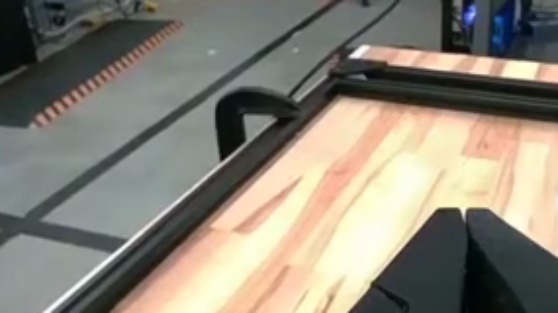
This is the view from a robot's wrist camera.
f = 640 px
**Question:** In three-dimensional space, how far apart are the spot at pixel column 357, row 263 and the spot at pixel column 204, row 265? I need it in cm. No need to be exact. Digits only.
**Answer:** 12

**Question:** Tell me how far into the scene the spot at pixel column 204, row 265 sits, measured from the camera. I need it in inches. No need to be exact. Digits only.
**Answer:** 21

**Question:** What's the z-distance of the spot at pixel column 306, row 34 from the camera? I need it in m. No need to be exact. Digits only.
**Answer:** 3.60

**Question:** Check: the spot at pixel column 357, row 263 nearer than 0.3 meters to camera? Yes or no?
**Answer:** No

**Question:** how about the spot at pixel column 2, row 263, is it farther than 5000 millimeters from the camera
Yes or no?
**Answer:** No

